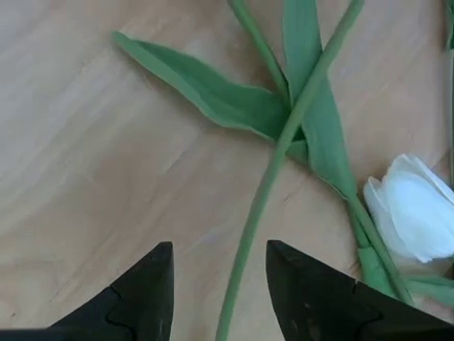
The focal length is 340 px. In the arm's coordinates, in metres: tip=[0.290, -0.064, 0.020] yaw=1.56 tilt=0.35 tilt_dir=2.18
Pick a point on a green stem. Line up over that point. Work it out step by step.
Green stem: at (252, 225)
Going straight down, the gripper lands at: (194, 232)
Error right in the image ≈ 0.022 m
Error up in the image ≈ 0.002 m
Image right, in the arm's axes = (cos(yaw), sin(yaw)) = (cos(1.56), sin(1.56)) = (0.011, 1.000)
Image up, in the arm's axes = (-sin(yaw), cos(yaw)) = (-1.000, 0.011)
Move = error right × image right + error up × image up = 0.022 × (0.011, 1.000) + 0.002 × (-1.000, 0.011) = (-0.002, 0.022) m
New position = tip + move = (0.290, -0.064) + (-0.002, 0.022) = (0.288, -0.042) m
Length of the move = √((-0.002)² + 0.022²) = 0.022 m
Lined up already (within 0.02 m)? 0.022 ≥ 0.02, so no
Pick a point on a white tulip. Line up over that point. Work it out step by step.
White tulip: at (419, 211)
Going straight down, the gripper lands at: (194, 232)
Error right in the image ≈ 0.082 m
Error up in the image ≈ 0.009 m
Image right, in the arm's axes = (cos(yaw), sin(yaw)) = (cos(1.56), sin(1.56)) = (0.011, 1.000)
Image up, in the arm's axes = (-sin(yaw), cos(yaw)) = (-1.000, 0.011)
Move = error right × image right + error up × image up = 0.082 × (0.011, 1.000) + 0.009 × (-1.000, 0.011) = (-0.008, 0.082) m
New position = tip + move = (0.290, -0.064) + (-0.008, 0.082) = (0.282, 0.018) m
Length of the move = √((-0.008)² + 0.082²) = 0.082 m
Lined up already (within 0.02 m)? 0.082 ≥ 0.02, so no
